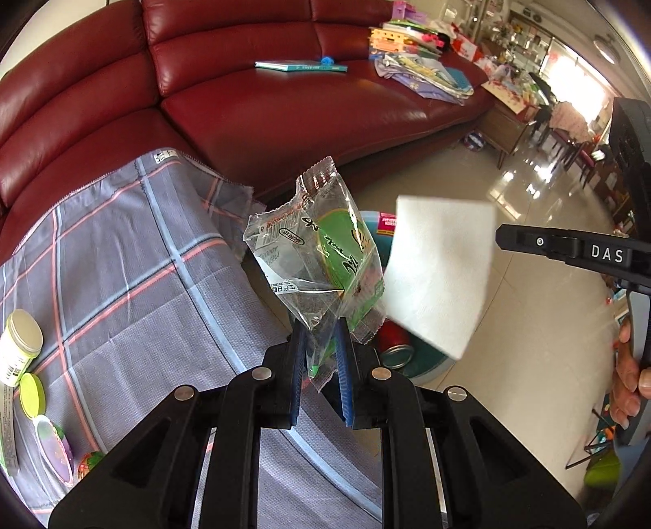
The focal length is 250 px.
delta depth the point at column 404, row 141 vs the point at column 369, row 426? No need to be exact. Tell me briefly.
63 centimetres behind.

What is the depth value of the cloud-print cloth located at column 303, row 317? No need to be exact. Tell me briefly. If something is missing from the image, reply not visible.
not visible

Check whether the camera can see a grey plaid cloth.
Yes.

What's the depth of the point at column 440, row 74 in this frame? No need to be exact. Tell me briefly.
The camera is 68 centimetres from the point at column 440, row 74.

